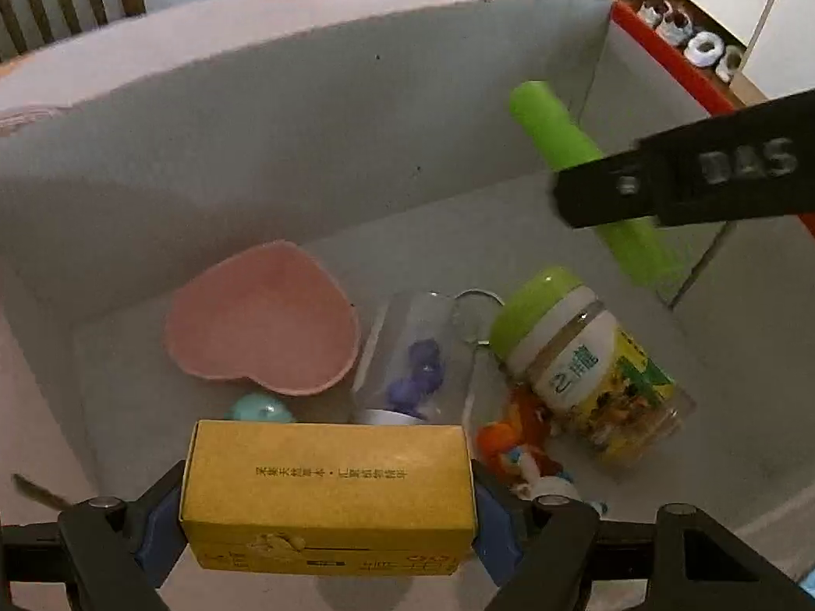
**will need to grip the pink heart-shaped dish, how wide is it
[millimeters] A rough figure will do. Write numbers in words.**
seventy-six millimetres

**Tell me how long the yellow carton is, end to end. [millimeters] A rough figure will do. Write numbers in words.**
sixty-five millimetres

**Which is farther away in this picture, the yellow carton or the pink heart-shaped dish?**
the pink heart-shaped dish

